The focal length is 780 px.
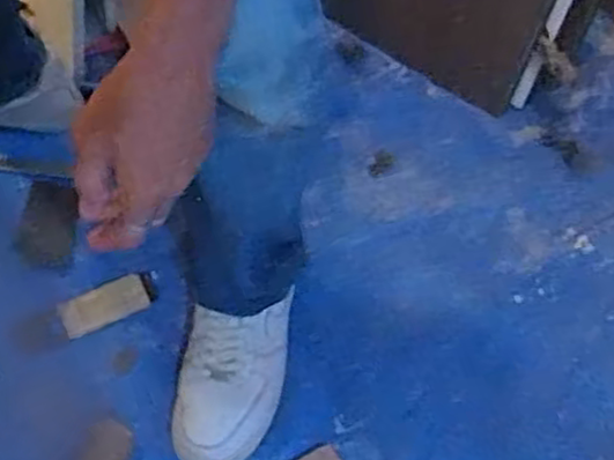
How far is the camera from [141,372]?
855mm

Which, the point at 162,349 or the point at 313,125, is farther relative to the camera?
the point at 313,125

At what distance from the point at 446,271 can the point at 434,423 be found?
0.602 feet

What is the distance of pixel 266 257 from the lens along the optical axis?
920 mm

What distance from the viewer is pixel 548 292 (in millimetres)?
907

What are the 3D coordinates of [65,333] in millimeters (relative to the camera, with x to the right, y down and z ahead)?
(-283, 121, 886)

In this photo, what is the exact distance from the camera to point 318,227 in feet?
3.165

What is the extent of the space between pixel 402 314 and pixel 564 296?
7.11 inches

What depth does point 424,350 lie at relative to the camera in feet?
2.873

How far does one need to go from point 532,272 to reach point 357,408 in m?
0.257

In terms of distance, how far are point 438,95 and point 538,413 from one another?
1.402ft

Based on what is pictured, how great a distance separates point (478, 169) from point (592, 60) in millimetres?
249

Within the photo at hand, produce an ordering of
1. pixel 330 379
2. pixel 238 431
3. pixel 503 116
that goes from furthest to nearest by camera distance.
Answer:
pixel 503 116
pixel 330 379
pixel 238 431

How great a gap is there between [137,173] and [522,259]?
590 millimetres

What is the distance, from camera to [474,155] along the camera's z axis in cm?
99.9

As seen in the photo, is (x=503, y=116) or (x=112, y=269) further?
(x=503, y=116)

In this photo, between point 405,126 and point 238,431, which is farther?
point 405,126

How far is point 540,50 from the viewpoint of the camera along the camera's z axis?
983 mm

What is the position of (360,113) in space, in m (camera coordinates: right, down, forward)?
(0.069, -0.154, 1.047)

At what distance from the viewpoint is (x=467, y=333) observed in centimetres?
88.9

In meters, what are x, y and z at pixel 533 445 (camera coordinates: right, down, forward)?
(0.234, 0.225, 0.833)

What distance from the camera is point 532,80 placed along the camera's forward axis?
102.0cm

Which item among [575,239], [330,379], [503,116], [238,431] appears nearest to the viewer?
[238,431]
